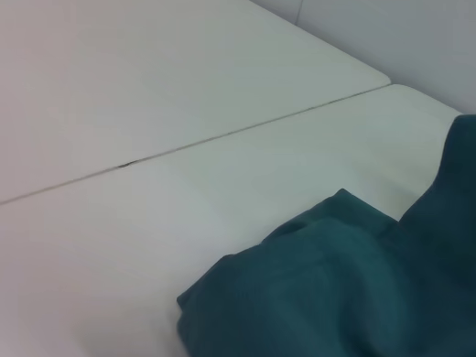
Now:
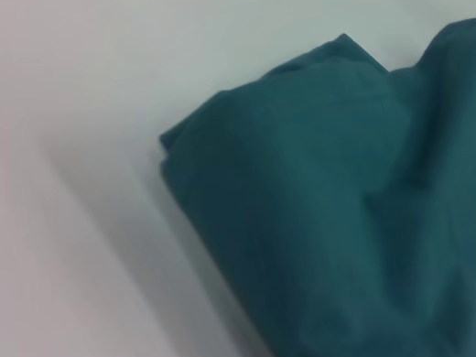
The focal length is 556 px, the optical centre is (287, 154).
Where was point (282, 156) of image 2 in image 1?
[284, 306]
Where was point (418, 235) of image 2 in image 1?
[414, 354]
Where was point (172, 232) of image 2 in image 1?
out of view
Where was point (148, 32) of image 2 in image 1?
[155, 209]
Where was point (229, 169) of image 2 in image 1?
[242, 327]
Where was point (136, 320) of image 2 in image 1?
out of view
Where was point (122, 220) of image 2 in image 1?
out of view
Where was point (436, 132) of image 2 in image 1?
[413, 255]
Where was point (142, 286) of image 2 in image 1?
out of view
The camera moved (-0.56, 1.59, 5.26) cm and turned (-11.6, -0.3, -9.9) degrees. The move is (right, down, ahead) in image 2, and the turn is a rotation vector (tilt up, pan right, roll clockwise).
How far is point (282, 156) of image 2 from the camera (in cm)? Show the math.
In image 1: (284, 306)
Lens distortion: small
Corrected for the turn = (284, 306) rotated by (11.6, 0.3, 9.9) degrees = (271, 188)
Shift in y = 188 - 156 = 32 px
Pixels from centre = 188 - 154 = 34 px
Depth = (focal length · move down - pixels from centre · move ahead) / shift = (556 · 1.59 - 34 · 5.26) / 32 = (884.04 - 178.84) / 32 = 705.2 / 32 = 22.0 cm
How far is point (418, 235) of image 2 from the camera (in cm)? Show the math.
In image 1: (414, 354)
Lens distortion: small
Corrected for the turn = (414, 354) rotated by (11.6, 0.3, 9.9) degrees = (385, 252)
Shift in x = 385 - 418 = -33 px
Pixels from centre = 385 - 287 = 98 px
Depth = (focal length · move right - pixels from centre · move ahead) / shift = (556 · (-0.56) - 98 · 5.26) / (-33) = (-311.36 - 515.48) / (-33) = -826.84 / (-33) = 25.1 cm
